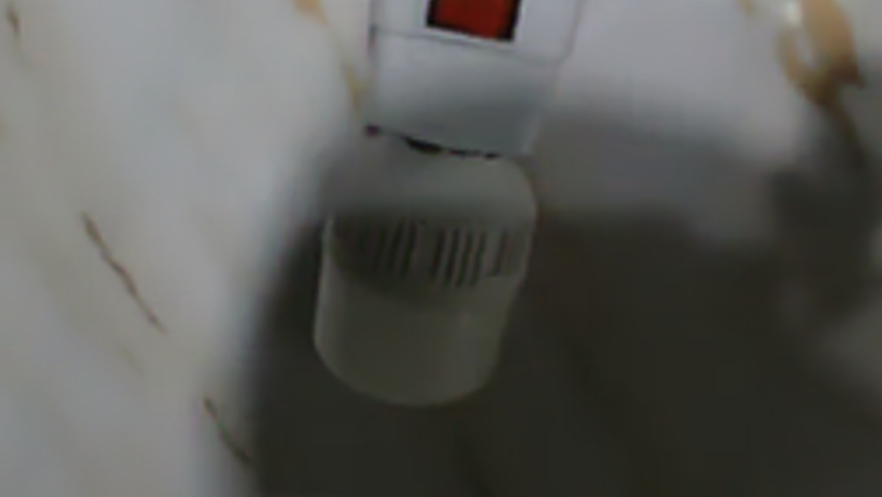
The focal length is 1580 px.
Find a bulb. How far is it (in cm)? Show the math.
Location: (432, 211)
Edges: (327, 258), (516, 294)
Span in the image = sqrt((516 - 327)**2 + (294 - 258)**2) = 192 px
True span ~ 4.5 cm
Distance = focal length * true span / span in the image = 1580 * 4.5 / 192 = 37.0 cm
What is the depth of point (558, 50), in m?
0.329
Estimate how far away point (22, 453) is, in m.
0.439
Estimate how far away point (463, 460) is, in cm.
42.9
